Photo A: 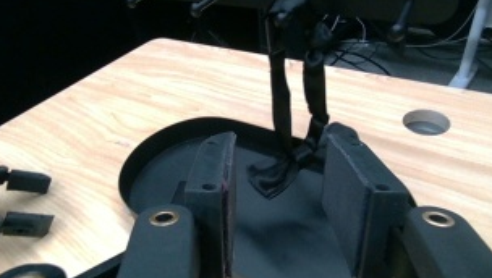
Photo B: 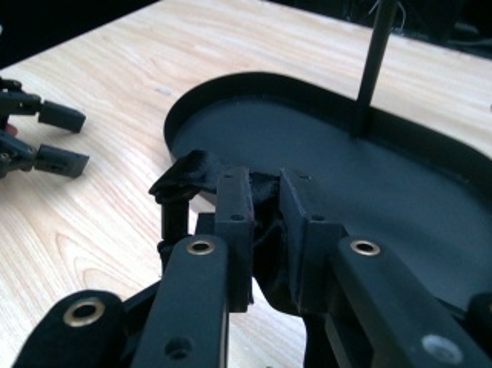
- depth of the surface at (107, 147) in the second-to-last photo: 46 cm
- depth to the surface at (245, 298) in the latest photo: 8 cm
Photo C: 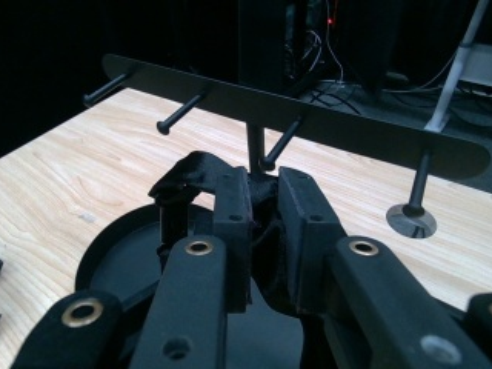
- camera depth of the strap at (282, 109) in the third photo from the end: 31 cm
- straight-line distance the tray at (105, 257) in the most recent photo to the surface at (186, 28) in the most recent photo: 135 cm
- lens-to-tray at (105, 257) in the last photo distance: 35 cm
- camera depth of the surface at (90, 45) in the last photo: 120 cm
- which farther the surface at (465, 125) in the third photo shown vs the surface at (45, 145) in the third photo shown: the surface at (465, 125) in the third photo shown
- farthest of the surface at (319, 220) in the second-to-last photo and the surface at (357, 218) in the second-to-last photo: the surface at (357, 218) in the second-to-last photo
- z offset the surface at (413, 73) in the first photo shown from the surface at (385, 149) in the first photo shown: 128 cm
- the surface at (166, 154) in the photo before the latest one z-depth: 32 cm
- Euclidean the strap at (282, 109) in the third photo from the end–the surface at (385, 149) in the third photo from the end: 14 cm
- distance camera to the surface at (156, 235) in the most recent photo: 37 cm
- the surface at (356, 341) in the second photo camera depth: 7 cm
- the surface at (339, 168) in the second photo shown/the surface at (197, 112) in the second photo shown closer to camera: the surface at (339, 168) in the second photo shown
